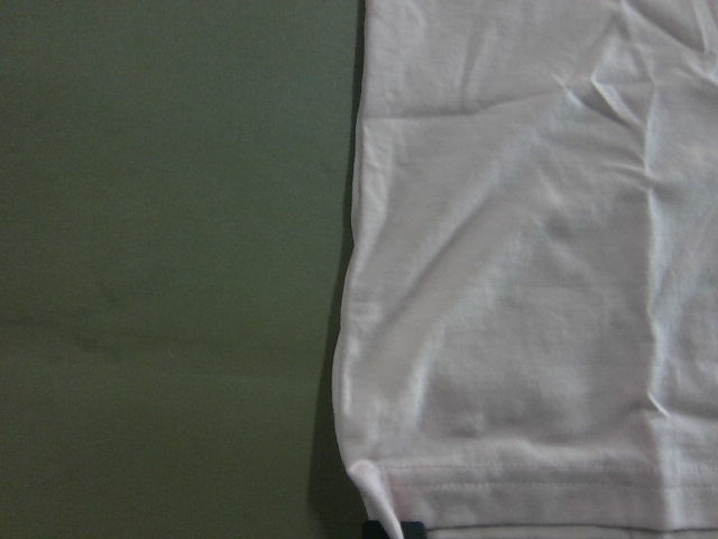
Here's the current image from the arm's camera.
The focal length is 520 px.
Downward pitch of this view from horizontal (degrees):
79°
